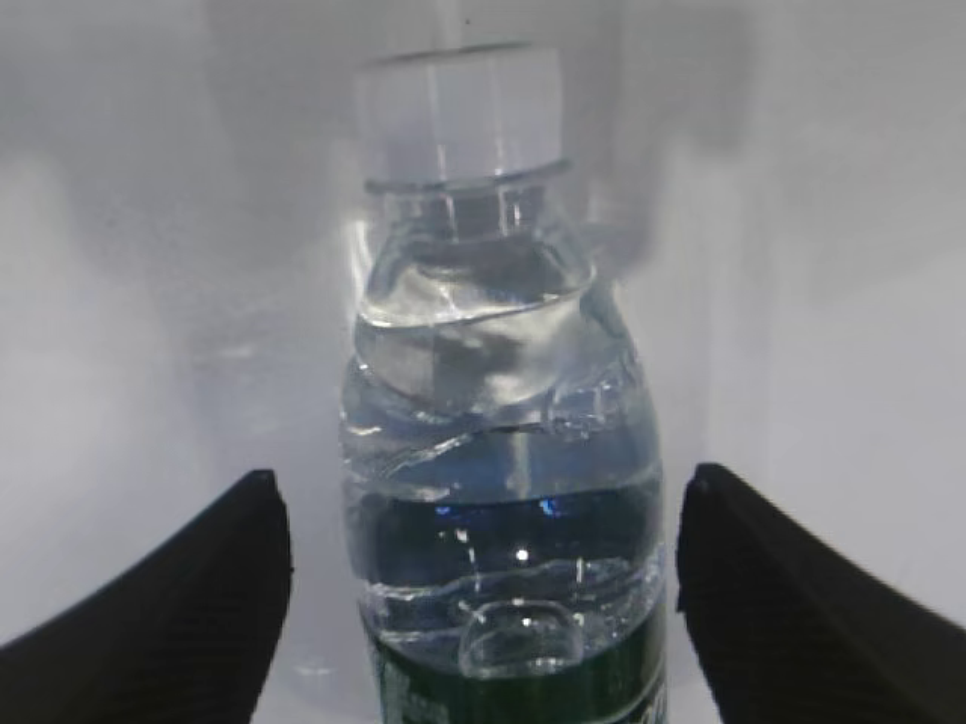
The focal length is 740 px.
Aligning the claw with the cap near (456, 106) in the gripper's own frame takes 0.003 metres left and 0.054 metres up.
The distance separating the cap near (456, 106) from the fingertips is 0.072 metres.
